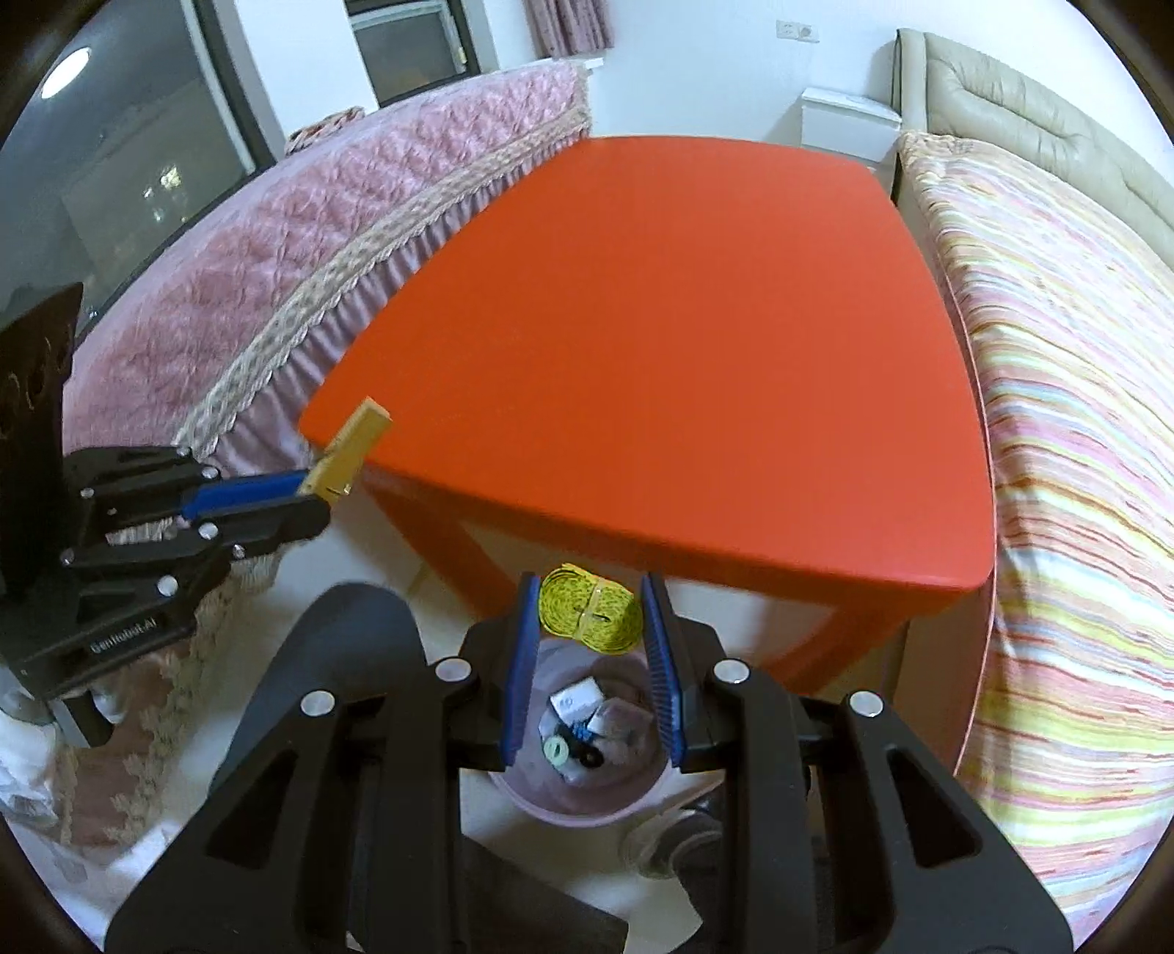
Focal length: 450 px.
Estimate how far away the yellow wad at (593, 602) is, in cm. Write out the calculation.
Actual size ≈ 1.9 cm
Edges: (579, 644), (603, 577)
Apparent size = √((603 - 579)² + (644 - 577)²) = 71 px
Distance from the camera = focal length × actual size / apparent size = 450 × 1.9 / 71 = 12.0 cm
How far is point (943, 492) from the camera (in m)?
0.205
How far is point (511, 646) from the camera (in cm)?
8.8
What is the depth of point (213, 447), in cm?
32.3
